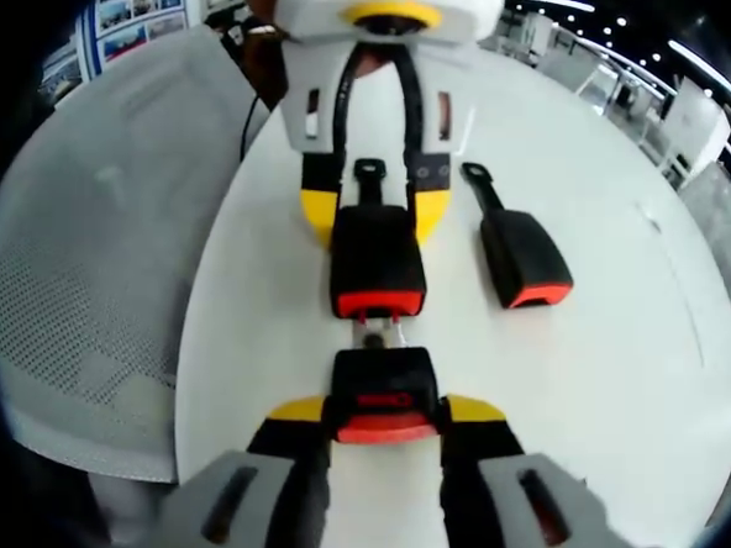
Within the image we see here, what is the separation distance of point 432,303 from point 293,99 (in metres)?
0.138

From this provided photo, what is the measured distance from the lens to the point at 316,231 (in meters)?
0.158

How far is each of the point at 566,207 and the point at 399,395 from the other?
0.838ft

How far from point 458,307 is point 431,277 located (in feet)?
0.087

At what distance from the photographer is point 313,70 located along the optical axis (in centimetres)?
9.3

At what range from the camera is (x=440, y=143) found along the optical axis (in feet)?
0.401

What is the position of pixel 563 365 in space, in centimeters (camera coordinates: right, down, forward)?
(13.1, 6.0, 12.8)

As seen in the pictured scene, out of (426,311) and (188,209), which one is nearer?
(426,311)

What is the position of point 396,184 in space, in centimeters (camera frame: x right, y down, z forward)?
(2.6, -7.6, 21.2)

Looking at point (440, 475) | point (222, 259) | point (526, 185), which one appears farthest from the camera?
point (526, 185)

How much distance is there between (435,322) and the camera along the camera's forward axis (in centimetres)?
14.7

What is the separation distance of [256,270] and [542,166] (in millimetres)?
332

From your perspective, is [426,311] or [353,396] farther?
[426,311]

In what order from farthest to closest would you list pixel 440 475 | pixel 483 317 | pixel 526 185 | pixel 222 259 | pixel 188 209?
pixel 526 185 → pixel 188 209 → pixel 222 259 → pixel 483 317 → pixel 440 475

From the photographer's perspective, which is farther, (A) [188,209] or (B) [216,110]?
(B) [216,110]

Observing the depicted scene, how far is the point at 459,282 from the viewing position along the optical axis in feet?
0.530

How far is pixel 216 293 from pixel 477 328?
0.170m

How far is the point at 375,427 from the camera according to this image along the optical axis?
0.098 meters

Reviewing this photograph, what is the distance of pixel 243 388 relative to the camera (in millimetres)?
125

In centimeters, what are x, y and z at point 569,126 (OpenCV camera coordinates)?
(44.0, -33.1, 36.9)

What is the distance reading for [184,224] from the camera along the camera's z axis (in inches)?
7.73

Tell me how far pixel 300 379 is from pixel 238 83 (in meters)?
0.365

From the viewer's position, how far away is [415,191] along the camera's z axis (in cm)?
14.1
